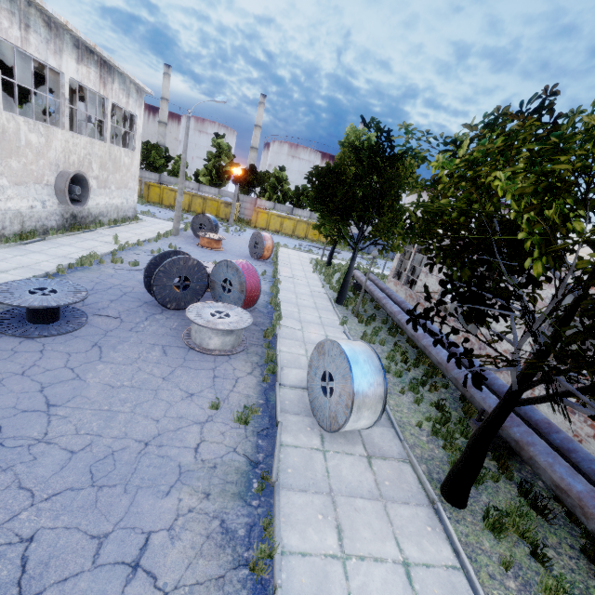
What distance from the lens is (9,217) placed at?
1354 cm

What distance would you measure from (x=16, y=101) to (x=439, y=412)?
67.7ft

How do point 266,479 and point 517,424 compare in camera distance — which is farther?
point 517,424

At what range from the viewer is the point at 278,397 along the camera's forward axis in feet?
24.5

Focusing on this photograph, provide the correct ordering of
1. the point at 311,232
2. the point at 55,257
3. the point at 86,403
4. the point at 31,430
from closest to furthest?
1. the point at 31,430
2. the point at 86,403
3. the point at 55,257
4. the point at 311,232

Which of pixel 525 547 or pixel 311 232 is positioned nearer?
pixel 525 547

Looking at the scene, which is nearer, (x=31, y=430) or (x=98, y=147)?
(x=31, y=430)

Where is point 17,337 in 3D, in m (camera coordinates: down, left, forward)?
(1.01, 7.03, 7.46)

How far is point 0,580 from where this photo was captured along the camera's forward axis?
3.41m

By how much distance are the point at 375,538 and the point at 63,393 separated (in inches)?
257

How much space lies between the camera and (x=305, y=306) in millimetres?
14984

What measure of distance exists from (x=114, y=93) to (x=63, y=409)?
2182 cm

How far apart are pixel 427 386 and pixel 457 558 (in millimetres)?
5712

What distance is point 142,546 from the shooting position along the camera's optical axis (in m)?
4.03

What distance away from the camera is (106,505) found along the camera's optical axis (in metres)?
4.39

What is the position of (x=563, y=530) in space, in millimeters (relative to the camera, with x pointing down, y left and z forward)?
(4627, -5291, 5910)

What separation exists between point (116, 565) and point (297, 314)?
412 inches

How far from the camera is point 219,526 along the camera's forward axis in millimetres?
4488

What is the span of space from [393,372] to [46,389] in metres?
9.44

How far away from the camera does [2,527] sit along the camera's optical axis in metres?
3.87

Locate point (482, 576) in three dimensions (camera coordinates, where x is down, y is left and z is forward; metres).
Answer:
(4.42, -2.92, 4.70)

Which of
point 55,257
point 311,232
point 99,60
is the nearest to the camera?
point 55,257

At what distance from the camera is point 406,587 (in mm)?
4320
